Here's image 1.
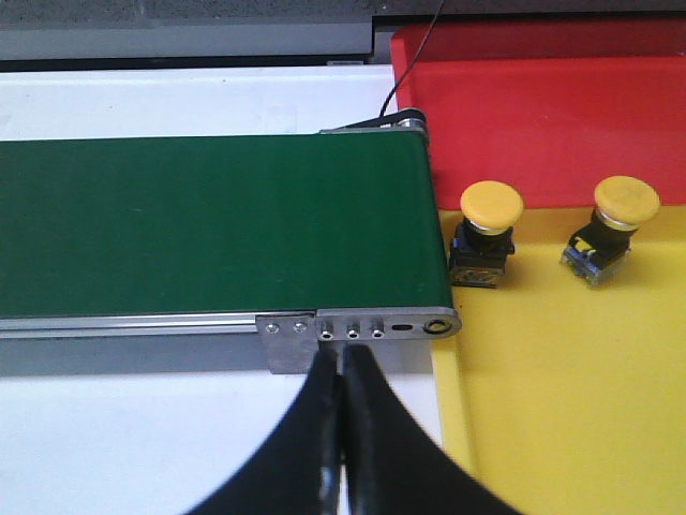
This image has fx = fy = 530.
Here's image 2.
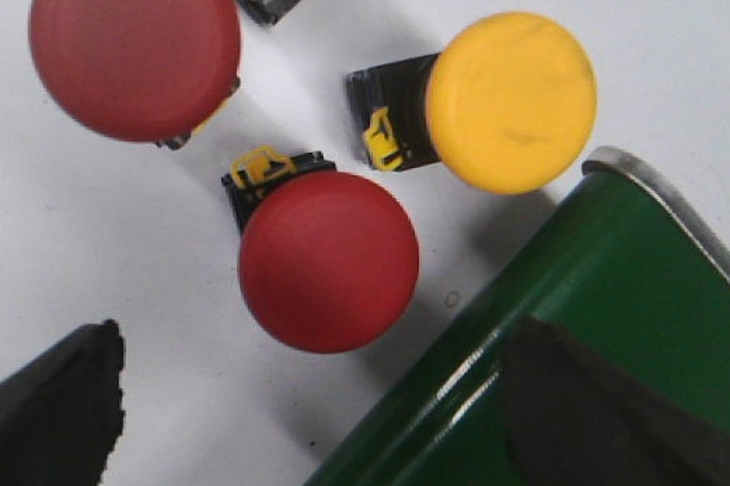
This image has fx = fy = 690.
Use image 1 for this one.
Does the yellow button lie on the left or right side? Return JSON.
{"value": "right"}

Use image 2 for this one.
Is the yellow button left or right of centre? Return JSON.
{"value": "right"}

